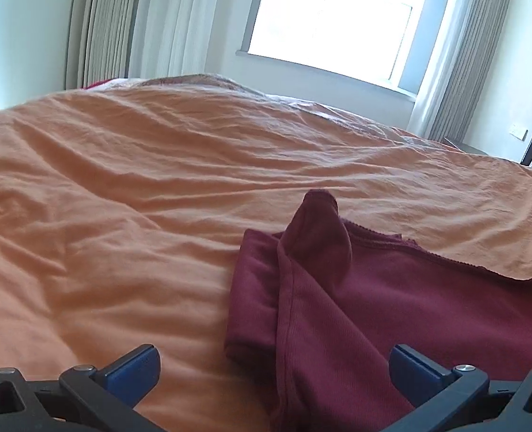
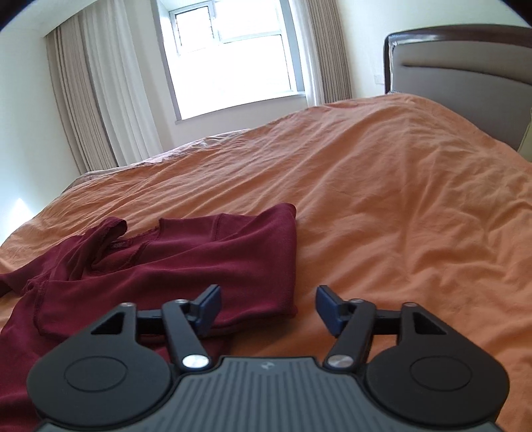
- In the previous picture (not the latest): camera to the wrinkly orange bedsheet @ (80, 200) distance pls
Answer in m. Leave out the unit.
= 0.33
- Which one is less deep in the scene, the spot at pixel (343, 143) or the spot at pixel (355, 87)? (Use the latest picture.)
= spot at pixel (343, 143)
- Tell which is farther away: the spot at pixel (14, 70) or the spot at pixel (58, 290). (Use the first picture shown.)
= spot at pixel (14, 70)
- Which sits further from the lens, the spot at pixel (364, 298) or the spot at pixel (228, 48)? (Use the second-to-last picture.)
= spot at pixel (228, 48)
